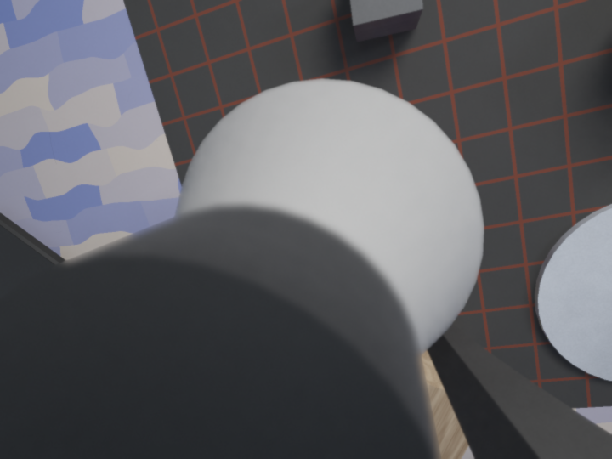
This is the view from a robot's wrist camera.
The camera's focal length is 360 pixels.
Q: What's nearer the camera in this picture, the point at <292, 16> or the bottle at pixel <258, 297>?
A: The bottle at pixel <258, 297>, it seems.
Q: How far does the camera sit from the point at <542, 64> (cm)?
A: I'd say 15.3 cm.
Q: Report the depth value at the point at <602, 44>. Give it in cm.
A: It's 14.8 cm away.
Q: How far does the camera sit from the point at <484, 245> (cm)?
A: I'd estimate 17.7 cm.
